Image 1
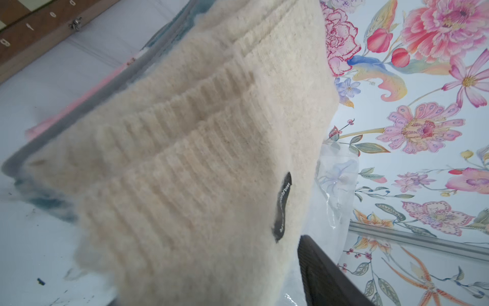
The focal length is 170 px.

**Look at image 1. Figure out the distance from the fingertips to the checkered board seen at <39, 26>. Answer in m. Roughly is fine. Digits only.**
0.28

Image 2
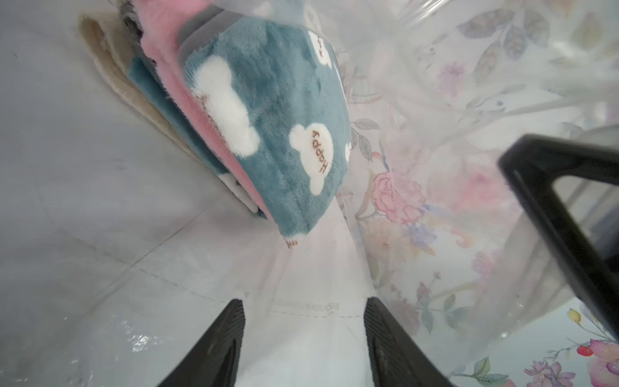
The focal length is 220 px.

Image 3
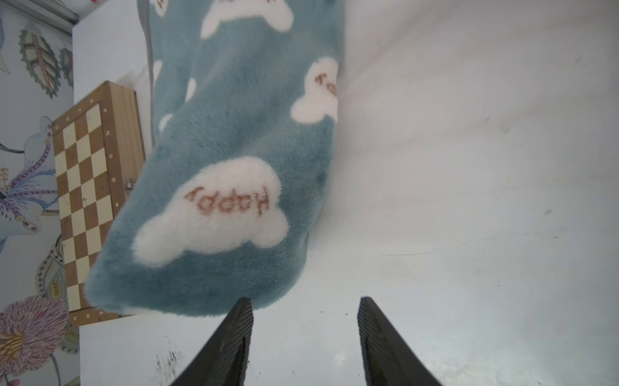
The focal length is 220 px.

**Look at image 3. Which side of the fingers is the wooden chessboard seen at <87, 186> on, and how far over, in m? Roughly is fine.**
0.25 to the left

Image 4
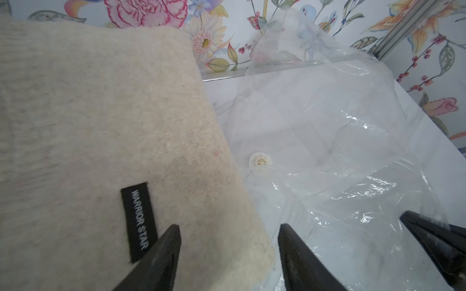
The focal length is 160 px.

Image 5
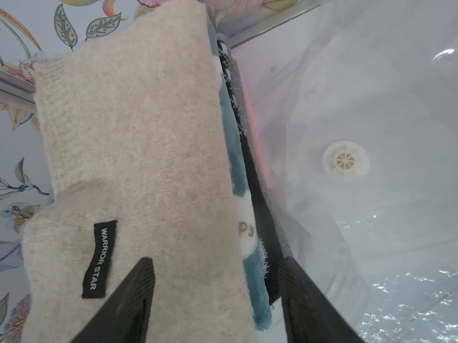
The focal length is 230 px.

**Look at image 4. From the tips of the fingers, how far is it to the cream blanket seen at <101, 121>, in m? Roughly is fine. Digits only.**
0.15

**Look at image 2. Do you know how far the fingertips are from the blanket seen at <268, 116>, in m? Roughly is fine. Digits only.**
0.13

